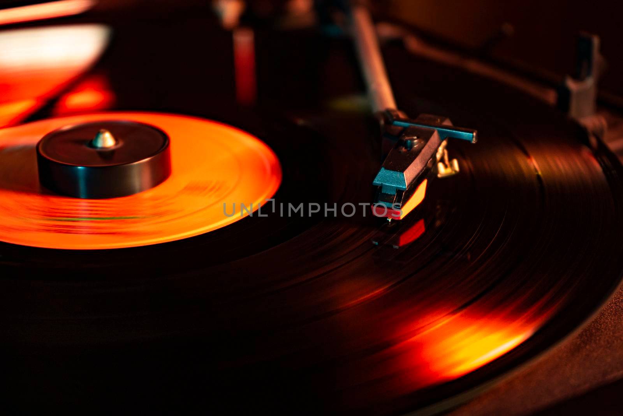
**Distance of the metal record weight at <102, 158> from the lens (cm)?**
Somewhere near 30.2 cm.

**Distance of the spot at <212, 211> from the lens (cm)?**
Somewhere near 29.3 cm.

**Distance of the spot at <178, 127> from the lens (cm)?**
Somewhere near 34.7 cm.

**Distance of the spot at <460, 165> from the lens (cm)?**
Somewhere near 30.7 cm.

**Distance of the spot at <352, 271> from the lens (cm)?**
Somewhere near 26.1 cm.

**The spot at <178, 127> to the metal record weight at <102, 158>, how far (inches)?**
Roughly 2.0 in.

